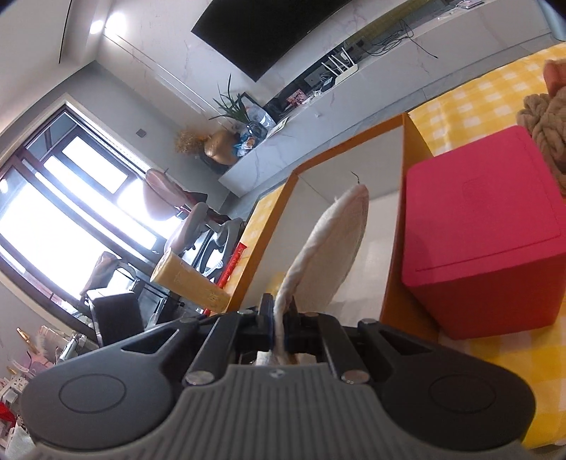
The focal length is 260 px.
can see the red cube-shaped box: Yes
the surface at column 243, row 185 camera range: 2.54 m
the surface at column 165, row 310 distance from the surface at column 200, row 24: 2.31 m
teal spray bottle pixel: Can't see any teal spray bottle
